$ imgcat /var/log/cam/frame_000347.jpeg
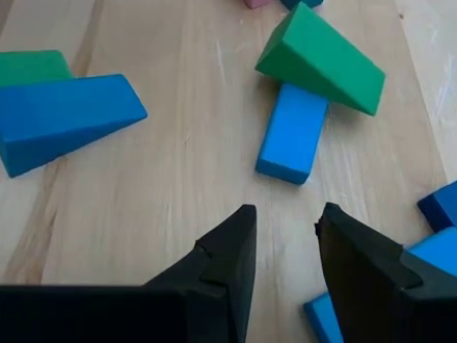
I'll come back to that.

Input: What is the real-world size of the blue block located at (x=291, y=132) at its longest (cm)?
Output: approximately 4.6 centimeters
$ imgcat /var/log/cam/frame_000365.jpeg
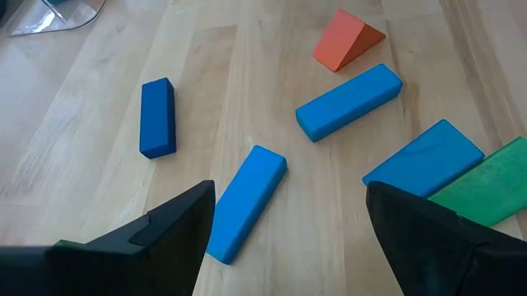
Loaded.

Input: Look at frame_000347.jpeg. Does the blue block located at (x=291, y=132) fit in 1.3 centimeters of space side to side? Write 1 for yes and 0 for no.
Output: 0
